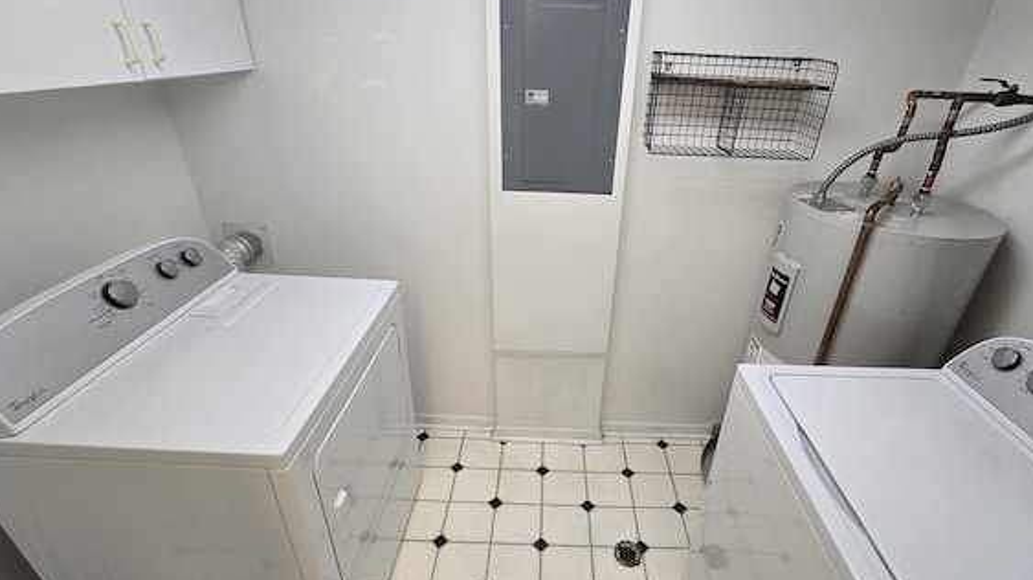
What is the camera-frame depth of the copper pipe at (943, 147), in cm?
145.9
